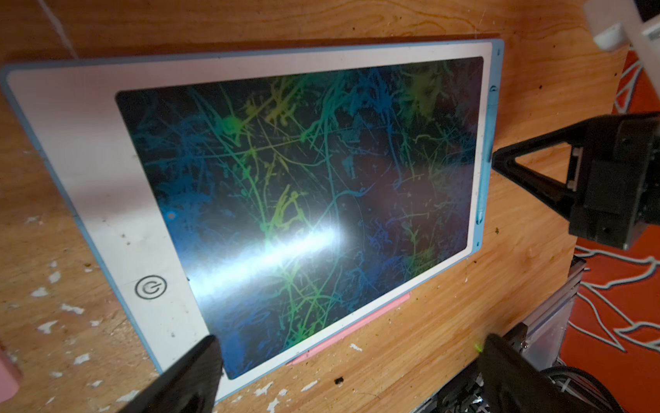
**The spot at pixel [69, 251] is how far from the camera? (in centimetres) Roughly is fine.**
It's 12cm away.

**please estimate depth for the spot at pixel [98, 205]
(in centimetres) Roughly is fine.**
Looks like 12cm.

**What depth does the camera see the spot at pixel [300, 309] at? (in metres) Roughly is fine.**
Estimated at 0.19m.

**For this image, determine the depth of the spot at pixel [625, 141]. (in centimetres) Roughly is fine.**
It's 14cm away.

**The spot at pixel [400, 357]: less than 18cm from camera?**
Nope

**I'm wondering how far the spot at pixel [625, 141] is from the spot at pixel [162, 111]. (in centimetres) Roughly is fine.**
Around 24cm, point to point.

